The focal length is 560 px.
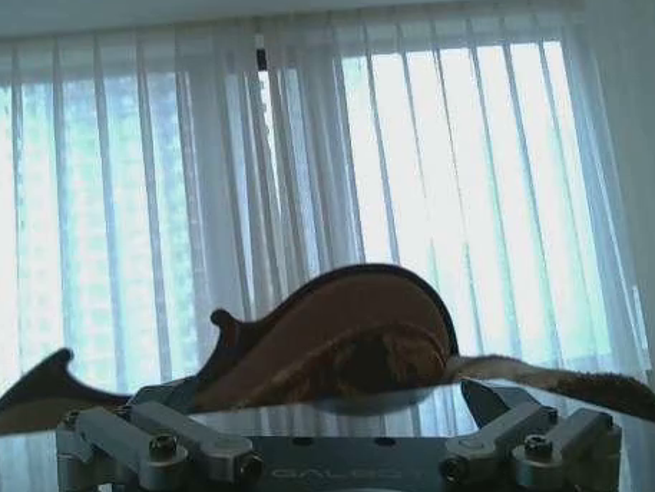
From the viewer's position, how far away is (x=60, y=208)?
246.2 cm

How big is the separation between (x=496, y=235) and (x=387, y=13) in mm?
1195

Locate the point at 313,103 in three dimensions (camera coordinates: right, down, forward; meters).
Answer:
(-0.068, -0.670, 2.667)

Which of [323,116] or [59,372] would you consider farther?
[323,116]

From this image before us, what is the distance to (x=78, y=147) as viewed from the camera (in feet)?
8.241

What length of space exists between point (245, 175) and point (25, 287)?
1.093 m

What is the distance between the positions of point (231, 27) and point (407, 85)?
2.887 feet

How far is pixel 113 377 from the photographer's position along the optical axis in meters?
2.386

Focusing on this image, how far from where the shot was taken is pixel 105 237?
2466mm

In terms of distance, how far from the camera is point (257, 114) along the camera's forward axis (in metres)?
2.619

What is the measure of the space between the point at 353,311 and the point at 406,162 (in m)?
1.034

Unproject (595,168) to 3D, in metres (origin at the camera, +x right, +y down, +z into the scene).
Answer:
(1.280, -0.370, 2.737)

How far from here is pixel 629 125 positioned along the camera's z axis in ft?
6.933

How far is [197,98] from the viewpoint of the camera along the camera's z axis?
2599mm

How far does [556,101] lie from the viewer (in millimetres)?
2763

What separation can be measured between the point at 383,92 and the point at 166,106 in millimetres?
1018

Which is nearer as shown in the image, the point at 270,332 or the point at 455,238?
the point at 270,332

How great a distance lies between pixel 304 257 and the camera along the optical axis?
2.552 metres

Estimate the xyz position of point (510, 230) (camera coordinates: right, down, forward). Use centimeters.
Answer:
(85.1, -7.3, 264.6)

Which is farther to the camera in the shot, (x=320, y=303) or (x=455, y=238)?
(x=455, y=238)

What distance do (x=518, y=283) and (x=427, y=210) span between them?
532mm
